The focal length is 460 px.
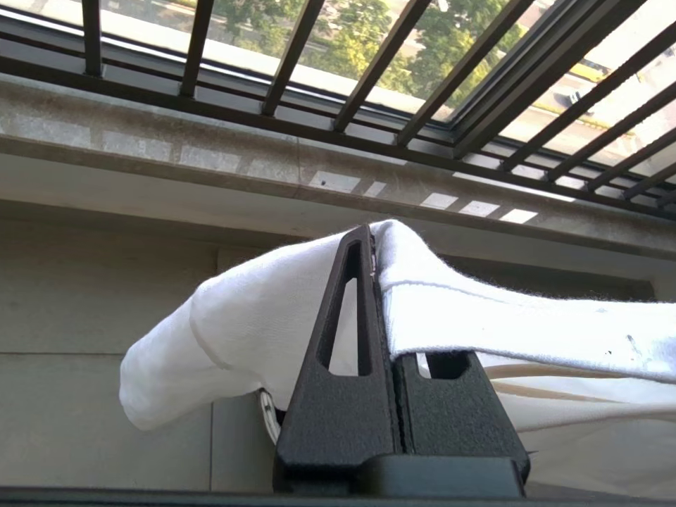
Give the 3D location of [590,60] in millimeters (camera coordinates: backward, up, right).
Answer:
(-851, 359, 470)

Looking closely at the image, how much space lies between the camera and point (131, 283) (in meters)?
0.92

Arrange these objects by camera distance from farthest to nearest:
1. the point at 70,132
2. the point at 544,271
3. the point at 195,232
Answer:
the point at 544,271, the point at 195,232, the point at 70,132

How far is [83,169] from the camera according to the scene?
2.422ft

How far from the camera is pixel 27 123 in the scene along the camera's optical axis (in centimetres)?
66.9

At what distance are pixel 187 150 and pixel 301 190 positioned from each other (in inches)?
8.14

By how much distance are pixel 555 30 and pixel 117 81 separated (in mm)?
722

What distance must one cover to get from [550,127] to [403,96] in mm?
305

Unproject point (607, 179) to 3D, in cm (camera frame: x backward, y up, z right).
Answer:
(-110.1, 17.9, 64.9)

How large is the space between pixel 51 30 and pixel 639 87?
106.4 centimetres

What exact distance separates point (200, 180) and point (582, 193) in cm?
90.5

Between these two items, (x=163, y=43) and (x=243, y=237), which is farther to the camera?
(x=243, y=237)

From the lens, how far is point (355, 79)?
83.9 cm

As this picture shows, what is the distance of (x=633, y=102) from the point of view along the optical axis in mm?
943

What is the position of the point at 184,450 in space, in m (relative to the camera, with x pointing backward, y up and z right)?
(-0.829, -0.361, -0.281)

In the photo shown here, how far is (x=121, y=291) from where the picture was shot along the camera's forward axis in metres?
0.91

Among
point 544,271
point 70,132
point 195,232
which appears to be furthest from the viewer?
point 544,271

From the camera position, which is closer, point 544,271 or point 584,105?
point 584,105

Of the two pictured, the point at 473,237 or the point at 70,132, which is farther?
the point at 473,237

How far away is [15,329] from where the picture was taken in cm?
80.6

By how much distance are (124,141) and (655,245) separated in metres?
1.34

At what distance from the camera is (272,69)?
0.81 meters

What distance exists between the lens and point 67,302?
0.86m
